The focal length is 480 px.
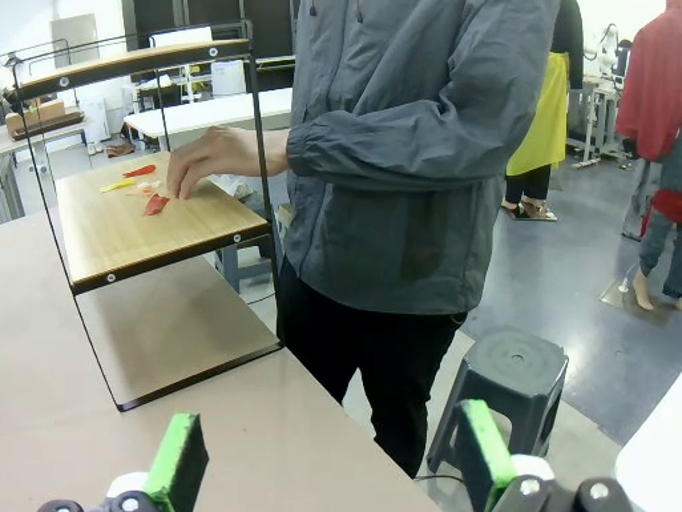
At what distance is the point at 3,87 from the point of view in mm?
1815

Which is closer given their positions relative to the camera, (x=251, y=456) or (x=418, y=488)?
(x=418, y=488)

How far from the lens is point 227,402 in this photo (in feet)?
1.565

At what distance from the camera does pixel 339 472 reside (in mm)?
396

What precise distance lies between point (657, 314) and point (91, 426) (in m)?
2.284

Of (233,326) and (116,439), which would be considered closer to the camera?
(116,439)

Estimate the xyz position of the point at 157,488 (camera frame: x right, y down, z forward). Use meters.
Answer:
(-0.042, 0.054, 0.096)

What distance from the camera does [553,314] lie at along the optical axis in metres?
1.961

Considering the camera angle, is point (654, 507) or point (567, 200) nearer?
point (654, 507)

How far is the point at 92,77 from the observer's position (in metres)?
0.329

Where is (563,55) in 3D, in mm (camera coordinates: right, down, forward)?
(1225, -1106, 2280)

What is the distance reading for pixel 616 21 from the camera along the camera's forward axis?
4.195m

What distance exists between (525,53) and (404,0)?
0.506ft

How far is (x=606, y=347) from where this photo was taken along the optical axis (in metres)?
1.729

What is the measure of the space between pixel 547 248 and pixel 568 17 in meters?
1.318

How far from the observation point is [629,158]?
408.6 centimetres

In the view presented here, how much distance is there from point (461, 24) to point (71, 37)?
20.573ft

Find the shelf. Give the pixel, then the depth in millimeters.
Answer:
(138, 234), 469 millimeters
